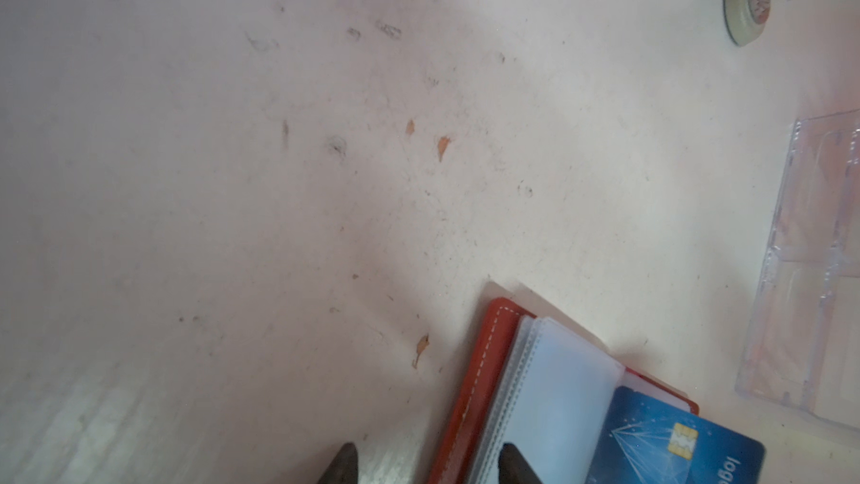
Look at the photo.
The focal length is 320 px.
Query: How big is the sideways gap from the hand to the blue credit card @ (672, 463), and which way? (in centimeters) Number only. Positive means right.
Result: 9.5
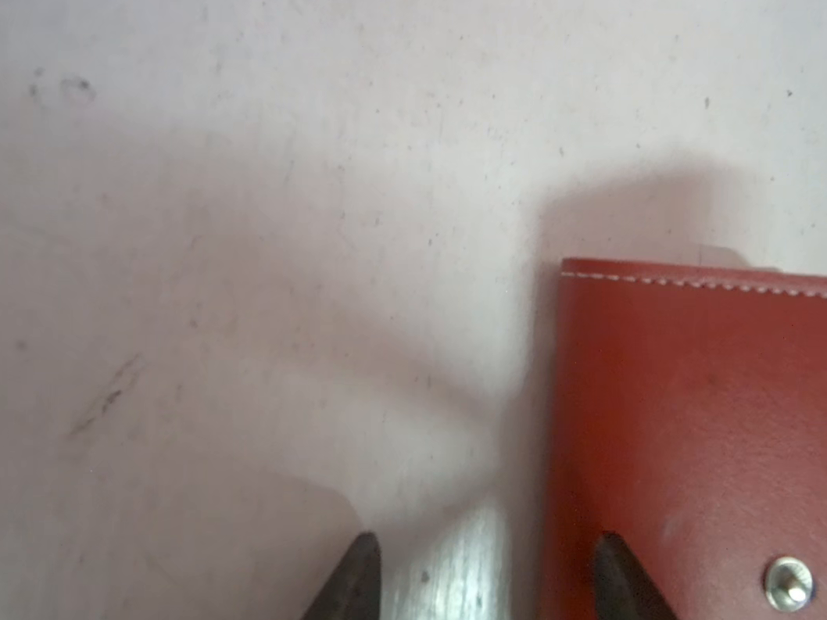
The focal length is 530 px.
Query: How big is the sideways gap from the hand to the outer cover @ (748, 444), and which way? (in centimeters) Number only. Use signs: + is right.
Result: 4.7
